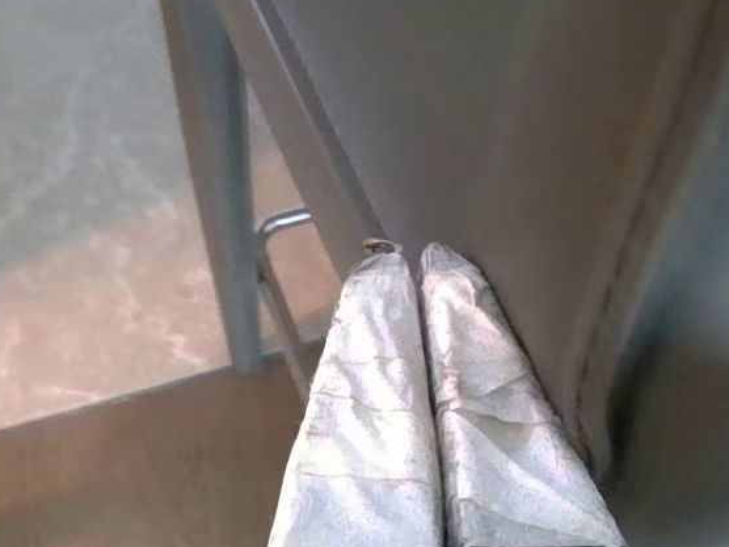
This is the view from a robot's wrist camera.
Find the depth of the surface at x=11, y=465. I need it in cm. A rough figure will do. About 74 cm
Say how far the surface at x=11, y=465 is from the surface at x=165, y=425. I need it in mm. About 140 mm
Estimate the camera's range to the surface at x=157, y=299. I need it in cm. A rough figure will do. About 84 cm
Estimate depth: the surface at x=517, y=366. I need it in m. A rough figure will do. About 0.11 m
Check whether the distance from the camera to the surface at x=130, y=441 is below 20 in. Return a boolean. False
